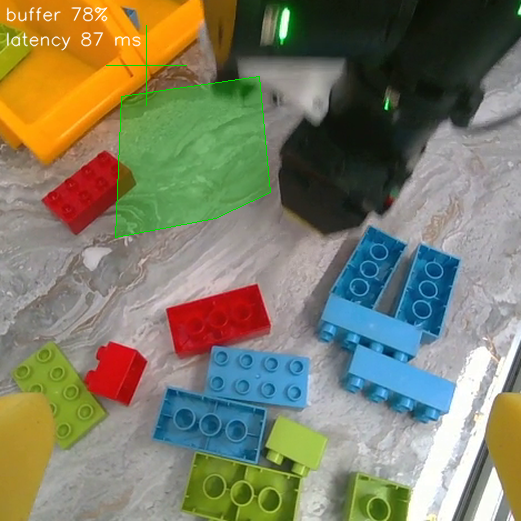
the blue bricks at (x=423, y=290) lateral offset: right by 110 millimeters
